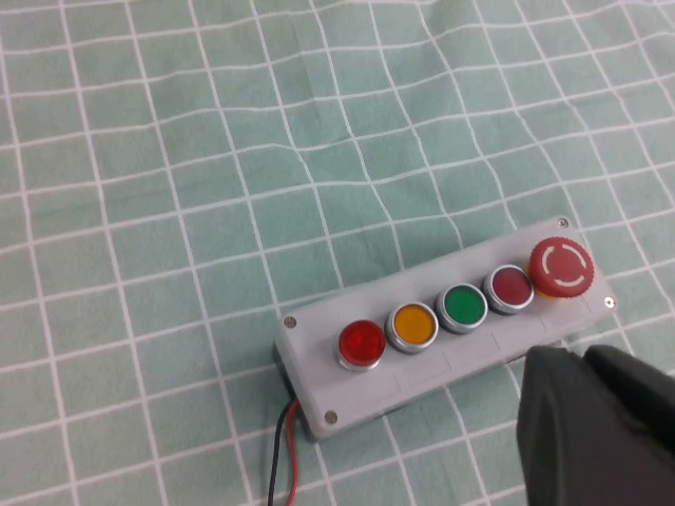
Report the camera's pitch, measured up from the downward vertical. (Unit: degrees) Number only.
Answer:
25
